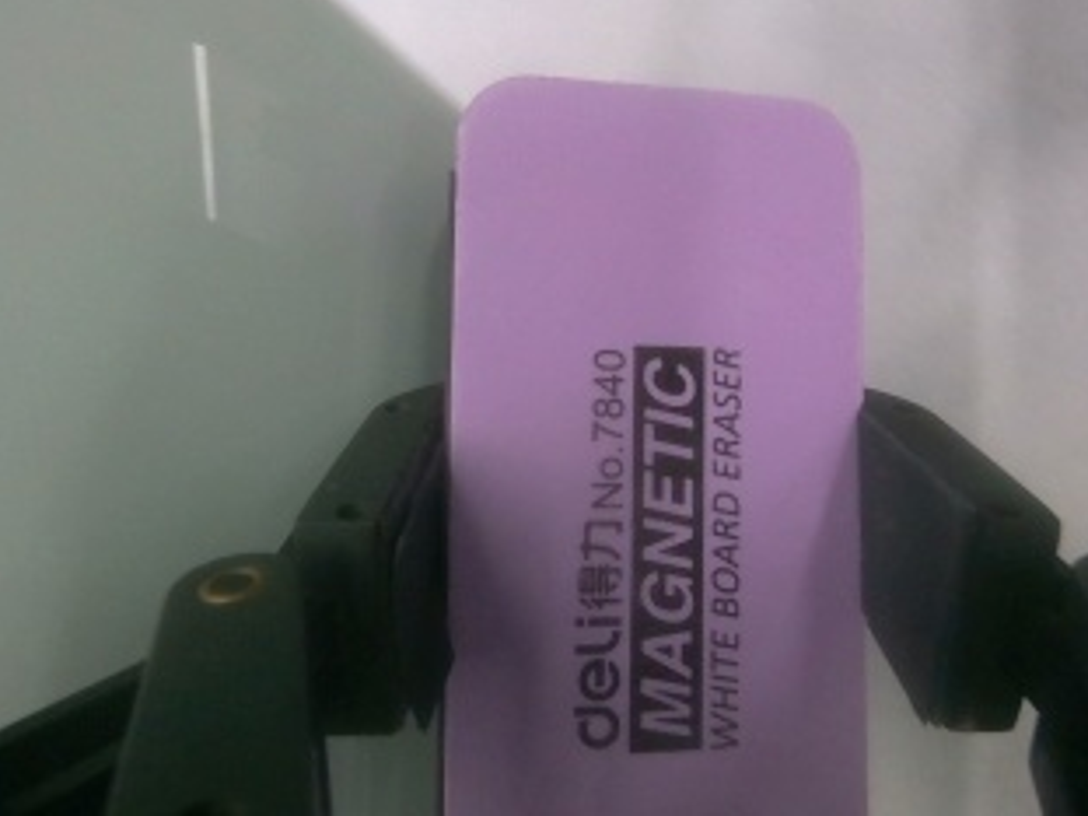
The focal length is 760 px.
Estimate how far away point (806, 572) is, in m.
0.08
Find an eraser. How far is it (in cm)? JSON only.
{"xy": [655, 684], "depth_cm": 7.6}
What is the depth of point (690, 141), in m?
0.08
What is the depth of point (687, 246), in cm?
8.2
